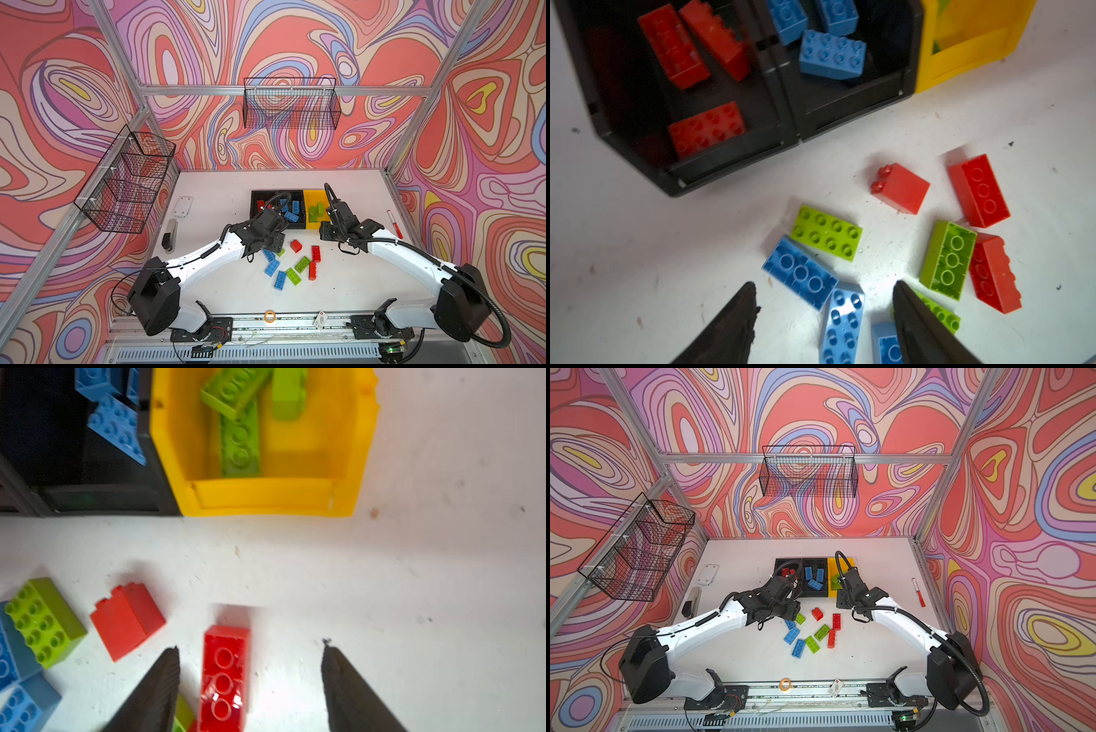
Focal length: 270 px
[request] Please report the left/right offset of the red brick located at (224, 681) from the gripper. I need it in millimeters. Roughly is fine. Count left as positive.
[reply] 15
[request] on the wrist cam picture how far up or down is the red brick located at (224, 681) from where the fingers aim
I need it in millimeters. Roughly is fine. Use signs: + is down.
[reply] 98
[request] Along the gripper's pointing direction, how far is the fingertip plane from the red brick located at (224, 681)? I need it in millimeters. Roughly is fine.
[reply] 56
